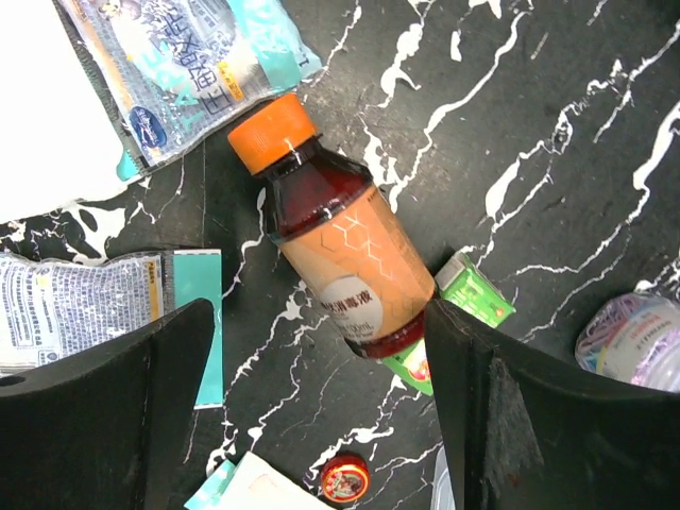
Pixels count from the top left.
Prompt: Depth-wise, which is further back, point (241,400) or the amber bottle @ (340,255)?
Response: I'd go with point (241,400).

Prompt: Depth-wise, which is further back, point (320,16) or the small red tin @ (346,478)?
Response: I'd go with the small red tin @ (346,478).

Prompt: Depth-wise, which is further back, the green box @ (473,291) or point (254,77)?
Response: I'd go with the green box @ (473,291).

Prompt: Depth-wise, which is further back, point (115,460) or point (394,349)?
Response: I'd go with point (394,349).

Prompt: How far back from the lens is point (504,215)? I need it in centimeters.
Response: 19.3 cm.

Prompt: Estimate the camera's range to point (315,361). I need it in centimeters.
Response: Approximately 20.3 cm.

